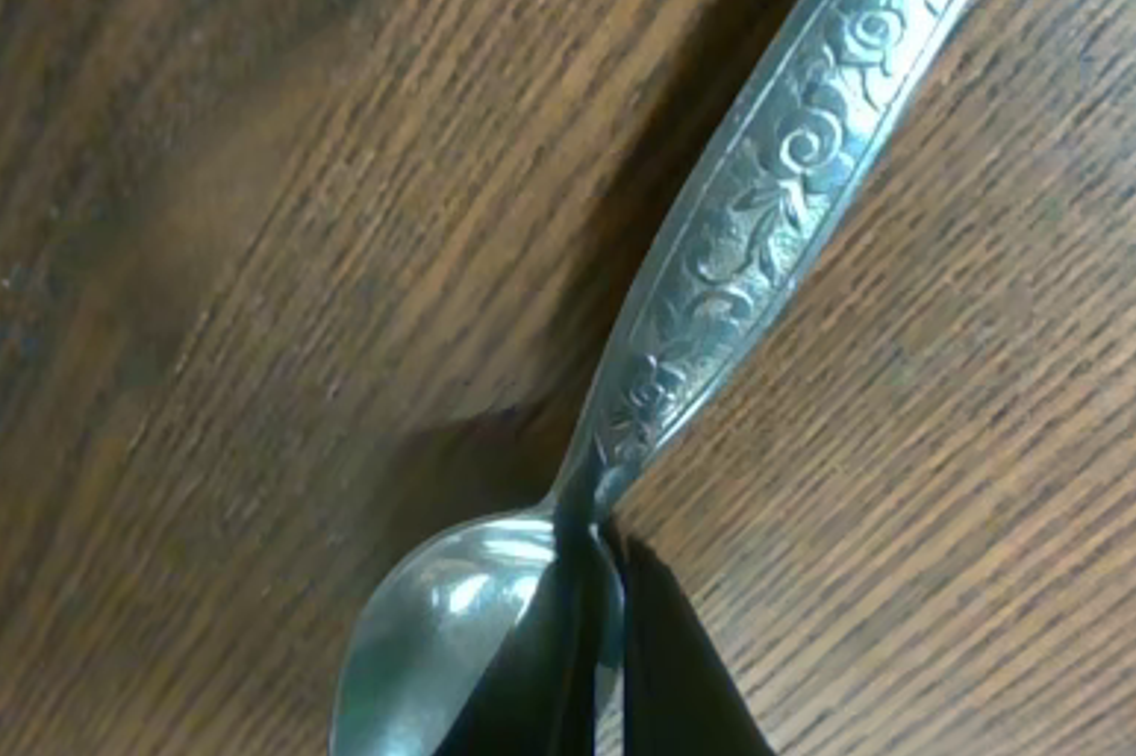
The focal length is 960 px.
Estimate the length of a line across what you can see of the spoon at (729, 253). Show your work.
Actual span ≈ 1.2 cm
Edges: (669, 212), (790, 296)
Span in pixels = √((790 − 669)² + (296 − 212)²) = 147 px
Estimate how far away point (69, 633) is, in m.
0.111
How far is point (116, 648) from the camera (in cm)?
11.1
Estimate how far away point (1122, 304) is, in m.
0.078
